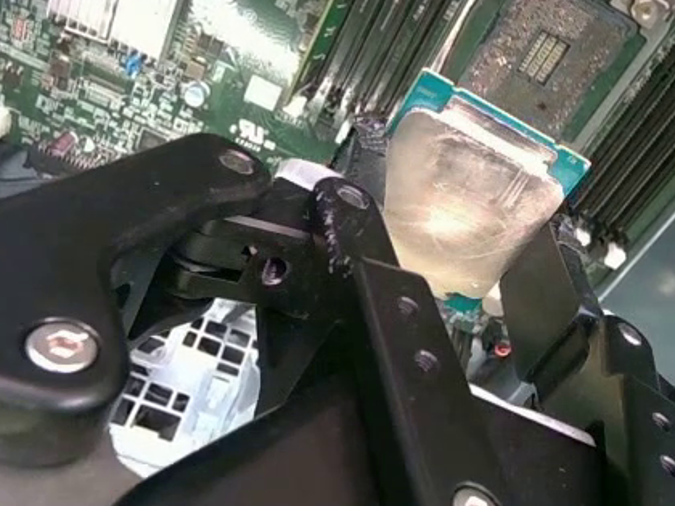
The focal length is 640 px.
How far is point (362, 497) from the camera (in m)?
0.07
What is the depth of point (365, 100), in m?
0.26
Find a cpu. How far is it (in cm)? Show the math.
Position in the image: (466, 190)
Edge pixels: (386, 153), (529, 237)
Size in the image = sqrt((529 - 386)**2 + (237 - 153)**2) = 166 px
True size ~ 3.9 cm
Depth = focal length * true size / size in the image = 640 * 3.9 / 166 = 15.0 cm
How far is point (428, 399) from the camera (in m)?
0.07
